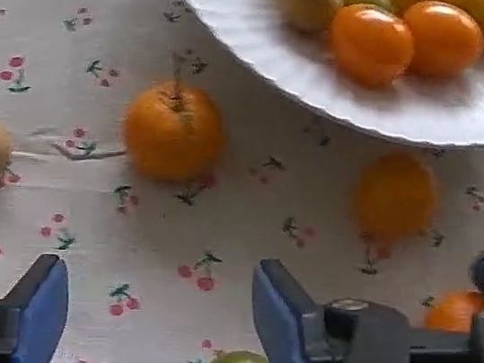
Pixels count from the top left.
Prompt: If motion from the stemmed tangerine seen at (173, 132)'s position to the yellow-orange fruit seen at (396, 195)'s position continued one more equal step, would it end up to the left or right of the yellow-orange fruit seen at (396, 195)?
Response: right

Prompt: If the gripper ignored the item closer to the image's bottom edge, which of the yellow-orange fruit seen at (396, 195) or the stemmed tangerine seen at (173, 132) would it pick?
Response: the stemmed tangerine

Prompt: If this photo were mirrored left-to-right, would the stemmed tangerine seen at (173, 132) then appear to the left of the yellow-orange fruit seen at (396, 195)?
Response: no

